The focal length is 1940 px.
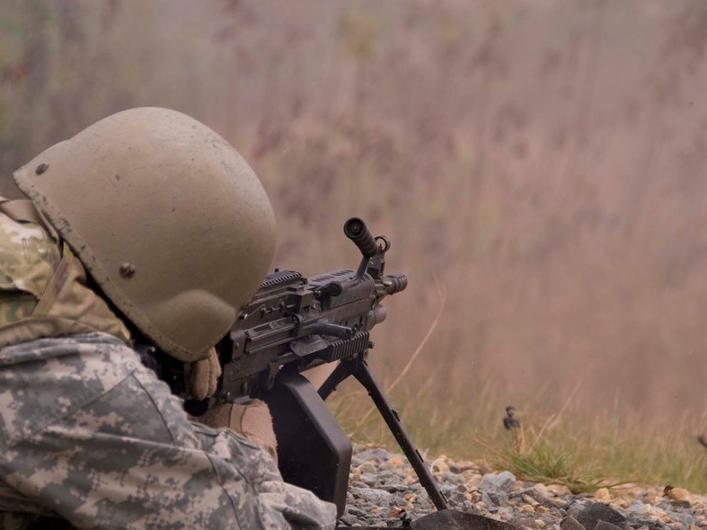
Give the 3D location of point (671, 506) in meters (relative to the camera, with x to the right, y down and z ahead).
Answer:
(1.35, 1.02, 8.22)

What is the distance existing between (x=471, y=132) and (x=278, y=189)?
1.32m

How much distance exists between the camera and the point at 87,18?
40.9 feet

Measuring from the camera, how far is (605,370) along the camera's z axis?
12.0m

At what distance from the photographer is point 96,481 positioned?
11.3 feet

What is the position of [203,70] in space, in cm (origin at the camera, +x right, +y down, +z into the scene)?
(-98, -127, 1261)

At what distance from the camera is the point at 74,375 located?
341cm

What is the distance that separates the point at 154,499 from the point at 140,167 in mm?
815

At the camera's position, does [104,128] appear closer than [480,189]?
Yes

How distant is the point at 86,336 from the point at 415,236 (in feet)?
28.6

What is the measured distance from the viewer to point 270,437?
17.0ft

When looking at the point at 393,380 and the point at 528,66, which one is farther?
the point at 528,66

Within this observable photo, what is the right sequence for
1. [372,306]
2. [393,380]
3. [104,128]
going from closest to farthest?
[104,128] < [372,306] < [393,380]

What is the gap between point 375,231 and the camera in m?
12.2

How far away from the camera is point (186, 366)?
4559 mm

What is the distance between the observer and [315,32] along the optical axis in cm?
1259

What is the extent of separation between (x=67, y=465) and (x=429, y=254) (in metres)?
8.85

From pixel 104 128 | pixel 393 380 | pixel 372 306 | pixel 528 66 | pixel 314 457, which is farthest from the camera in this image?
pixel 528 66

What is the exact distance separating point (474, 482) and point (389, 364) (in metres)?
3.07

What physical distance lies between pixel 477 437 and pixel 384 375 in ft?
5.38

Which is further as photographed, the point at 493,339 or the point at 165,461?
the point at 493,339

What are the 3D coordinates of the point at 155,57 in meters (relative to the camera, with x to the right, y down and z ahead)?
(-1.28, -1.35, 12.58)

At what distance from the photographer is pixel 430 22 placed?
12.6m
